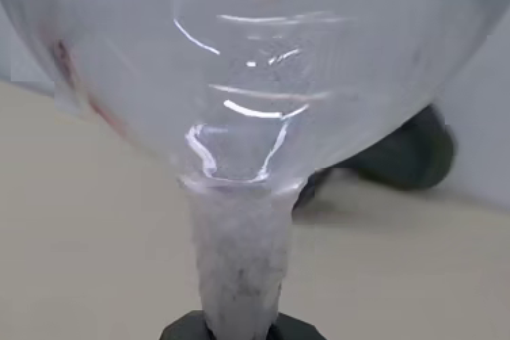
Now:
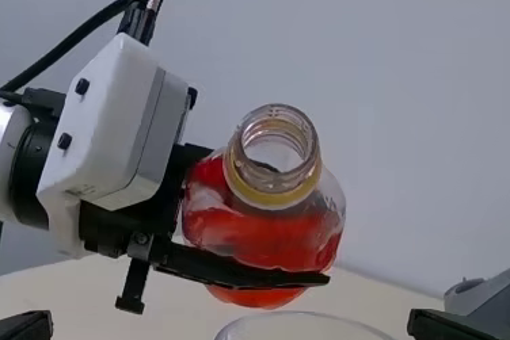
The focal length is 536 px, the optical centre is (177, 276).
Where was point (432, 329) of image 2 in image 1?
on the gripper
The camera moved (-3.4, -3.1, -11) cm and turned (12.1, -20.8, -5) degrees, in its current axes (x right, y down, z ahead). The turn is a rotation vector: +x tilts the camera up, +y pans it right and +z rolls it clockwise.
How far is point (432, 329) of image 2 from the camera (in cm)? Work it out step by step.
Same point in image 1: it moves with the camera, so can't triangulate
Depth by eye ~ 9.6 cm
